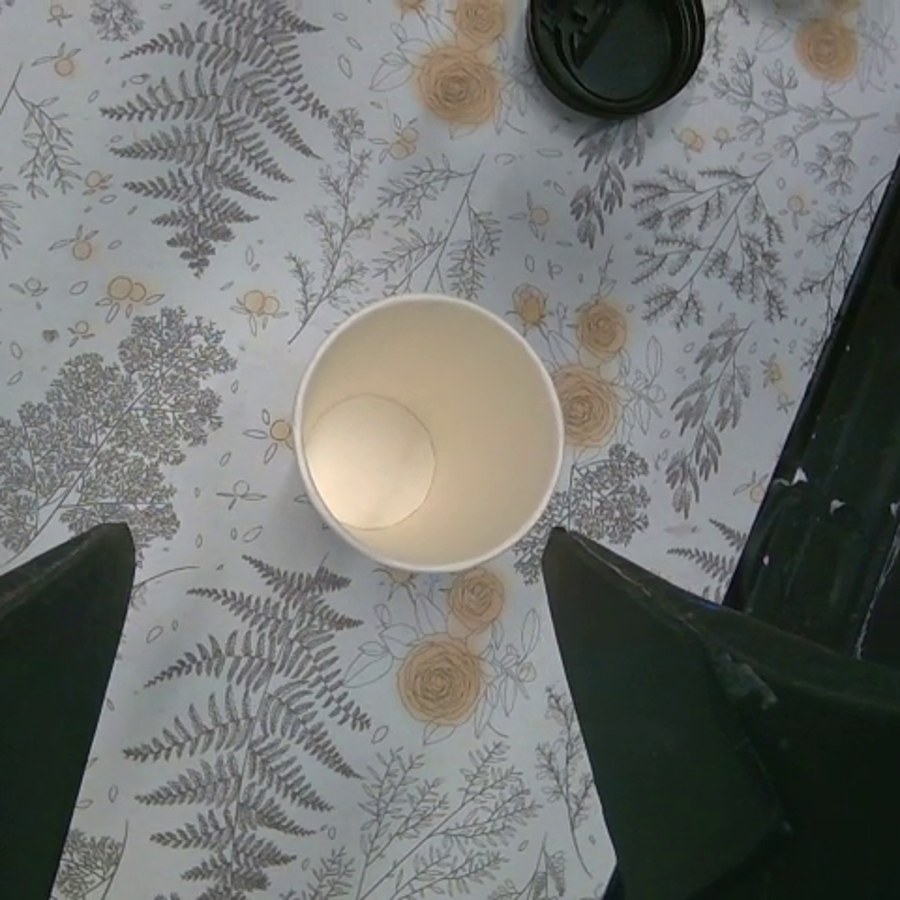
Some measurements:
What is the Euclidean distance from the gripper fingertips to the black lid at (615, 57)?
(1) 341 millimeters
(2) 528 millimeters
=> 1
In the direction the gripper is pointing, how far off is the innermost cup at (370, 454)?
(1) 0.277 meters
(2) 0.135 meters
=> 2
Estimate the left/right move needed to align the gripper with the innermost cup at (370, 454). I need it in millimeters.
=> right by 12 millimeters
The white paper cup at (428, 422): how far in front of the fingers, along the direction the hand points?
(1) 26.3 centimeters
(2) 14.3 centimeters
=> 2
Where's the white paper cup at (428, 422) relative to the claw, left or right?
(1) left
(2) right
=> 2
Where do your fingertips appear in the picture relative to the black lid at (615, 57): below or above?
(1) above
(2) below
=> 2
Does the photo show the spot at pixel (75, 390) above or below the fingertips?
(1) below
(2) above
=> 2
